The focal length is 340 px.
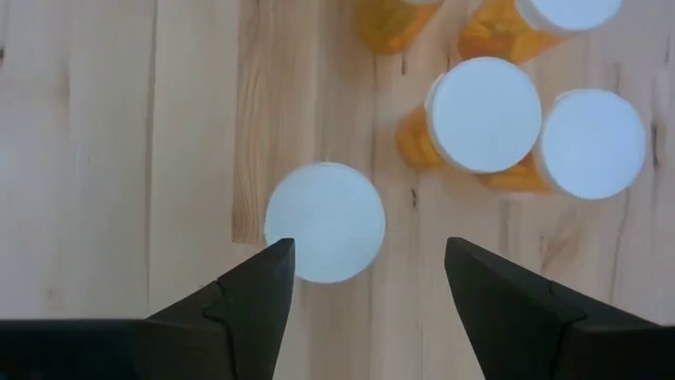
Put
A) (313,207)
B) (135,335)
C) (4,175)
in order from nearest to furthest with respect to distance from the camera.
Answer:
(135,335)
(313,207)
(4,175)

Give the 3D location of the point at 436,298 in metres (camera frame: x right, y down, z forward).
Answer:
(0.057, 0.062, 0.199)

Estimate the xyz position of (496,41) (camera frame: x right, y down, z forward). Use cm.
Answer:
(8.1, -7.7, 17.4)

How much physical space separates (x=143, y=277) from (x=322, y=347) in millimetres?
105

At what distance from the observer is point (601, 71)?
208 mm

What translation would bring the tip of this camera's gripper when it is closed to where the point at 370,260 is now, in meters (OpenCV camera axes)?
(0.002, 0.007, 0.018)

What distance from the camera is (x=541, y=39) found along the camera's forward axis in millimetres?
149

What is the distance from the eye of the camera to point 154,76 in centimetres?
18.4

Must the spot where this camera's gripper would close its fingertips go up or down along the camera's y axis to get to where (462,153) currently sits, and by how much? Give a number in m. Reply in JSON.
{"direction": "up", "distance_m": 0.033}

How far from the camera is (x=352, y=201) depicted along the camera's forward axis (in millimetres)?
127

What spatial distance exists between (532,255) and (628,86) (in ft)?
0.399

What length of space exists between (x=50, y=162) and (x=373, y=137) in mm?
174

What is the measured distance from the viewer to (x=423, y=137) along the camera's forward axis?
17.6 cm

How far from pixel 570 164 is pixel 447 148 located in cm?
5.1

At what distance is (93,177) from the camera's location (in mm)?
181

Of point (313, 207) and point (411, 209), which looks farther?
point (411, 209)

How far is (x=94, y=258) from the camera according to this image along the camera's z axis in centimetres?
18.1

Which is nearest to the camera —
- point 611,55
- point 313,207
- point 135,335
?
point 135,335

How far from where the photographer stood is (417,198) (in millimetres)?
197

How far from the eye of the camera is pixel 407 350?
0.649ft

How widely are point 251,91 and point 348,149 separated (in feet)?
0.205

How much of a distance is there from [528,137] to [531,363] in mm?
95

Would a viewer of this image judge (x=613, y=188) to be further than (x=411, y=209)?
No

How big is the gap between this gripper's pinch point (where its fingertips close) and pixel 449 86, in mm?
71

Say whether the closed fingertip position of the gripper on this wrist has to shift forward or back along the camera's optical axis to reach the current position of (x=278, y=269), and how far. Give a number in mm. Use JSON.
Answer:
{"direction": "back", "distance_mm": 24}

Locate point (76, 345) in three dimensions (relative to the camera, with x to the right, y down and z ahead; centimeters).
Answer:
(-2.7, 1.6, 3.5)
